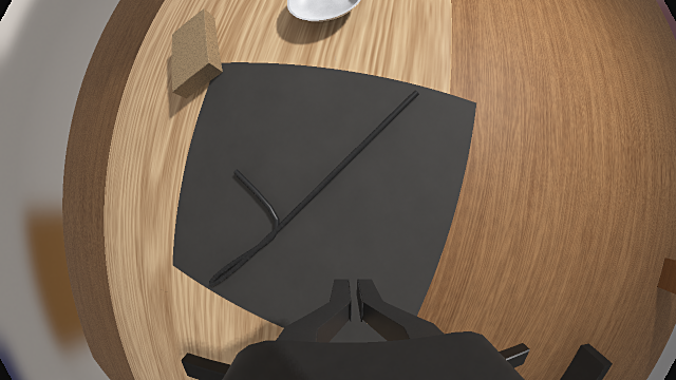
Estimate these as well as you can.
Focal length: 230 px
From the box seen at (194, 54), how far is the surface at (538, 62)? That's roughly 143.2 centimeters.
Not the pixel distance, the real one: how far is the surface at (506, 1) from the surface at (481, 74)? Close to 65.1 centimeters.
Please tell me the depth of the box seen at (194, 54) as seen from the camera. 25.8 centimeters.
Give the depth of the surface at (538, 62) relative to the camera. 77.6 centimeters from the camera.
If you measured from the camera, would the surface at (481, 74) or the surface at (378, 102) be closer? The surface at (378, 102) is closer.
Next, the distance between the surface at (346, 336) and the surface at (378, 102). It's about 27.1 centimeters.
